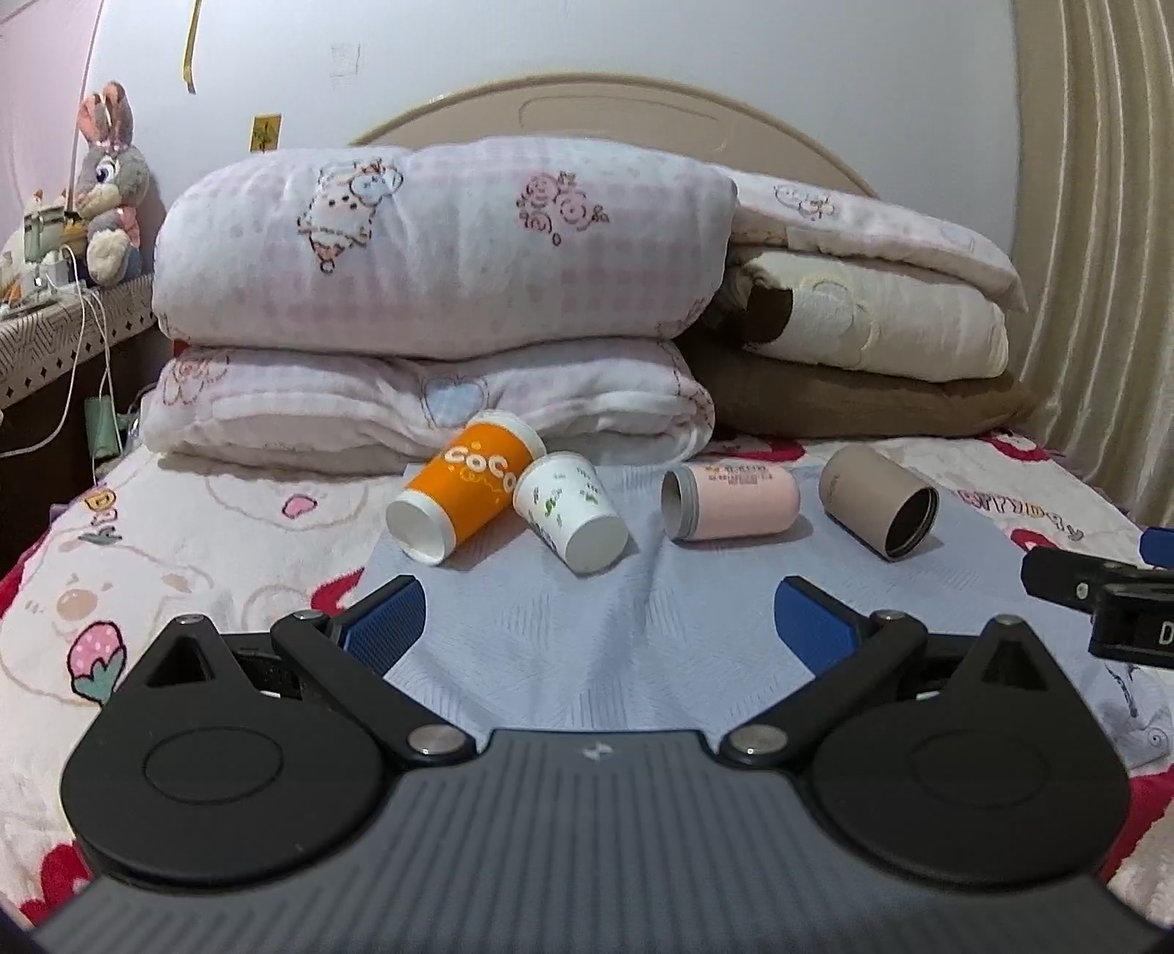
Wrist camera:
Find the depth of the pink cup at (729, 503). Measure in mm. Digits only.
425
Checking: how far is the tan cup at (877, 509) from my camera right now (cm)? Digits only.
41.7
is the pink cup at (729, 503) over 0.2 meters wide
no
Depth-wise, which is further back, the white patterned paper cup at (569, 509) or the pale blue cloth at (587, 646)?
white patterned paper cup
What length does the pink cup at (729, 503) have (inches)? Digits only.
4.7
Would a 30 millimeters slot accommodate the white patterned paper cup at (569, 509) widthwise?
no
